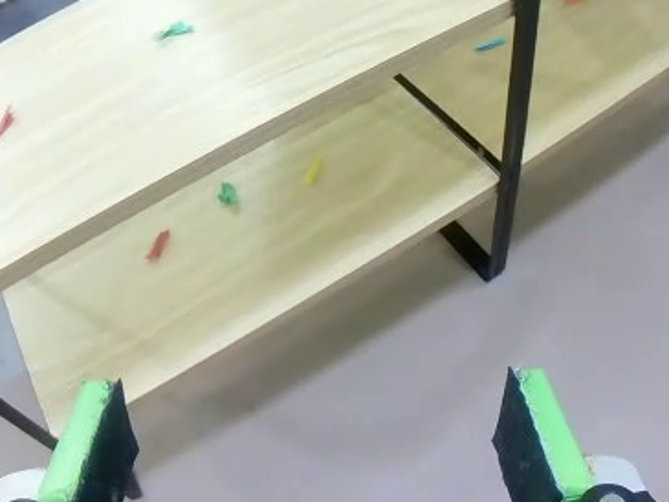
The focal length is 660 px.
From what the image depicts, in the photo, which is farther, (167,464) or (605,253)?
(605,253)

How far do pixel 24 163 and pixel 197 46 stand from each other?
0.406 ft

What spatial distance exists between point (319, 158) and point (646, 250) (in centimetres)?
36.2

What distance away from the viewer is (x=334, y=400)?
1.997 ft

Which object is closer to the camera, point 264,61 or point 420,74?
point 264,61

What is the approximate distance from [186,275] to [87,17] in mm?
211

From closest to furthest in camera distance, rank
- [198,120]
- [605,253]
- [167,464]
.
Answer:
[198,120] → [167,464] → [605,253]

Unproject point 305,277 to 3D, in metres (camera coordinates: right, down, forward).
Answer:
(-0.022, 0.020, 0.497)

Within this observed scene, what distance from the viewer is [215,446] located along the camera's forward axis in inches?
23.48

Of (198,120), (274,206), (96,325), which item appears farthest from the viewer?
(274,206)

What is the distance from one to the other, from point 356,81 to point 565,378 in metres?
0.38

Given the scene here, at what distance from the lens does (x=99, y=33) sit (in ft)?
1.31

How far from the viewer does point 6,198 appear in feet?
1.10

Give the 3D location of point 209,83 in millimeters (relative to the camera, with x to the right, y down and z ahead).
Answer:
(-70, -94, 361)

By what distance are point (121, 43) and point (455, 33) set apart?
0.678ft

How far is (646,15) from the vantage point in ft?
2.01

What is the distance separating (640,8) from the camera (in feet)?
2.03

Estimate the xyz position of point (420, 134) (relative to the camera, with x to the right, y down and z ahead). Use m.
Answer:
(0.074, -0.099, 0.559)

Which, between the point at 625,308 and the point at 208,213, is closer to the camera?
the point at 208,213

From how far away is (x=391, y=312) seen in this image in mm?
652

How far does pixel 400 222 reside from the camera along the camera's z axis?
51.4 centimetres

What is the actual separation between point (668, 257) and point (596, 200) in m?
0.10

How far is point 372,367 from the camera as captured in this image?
2.045 feet
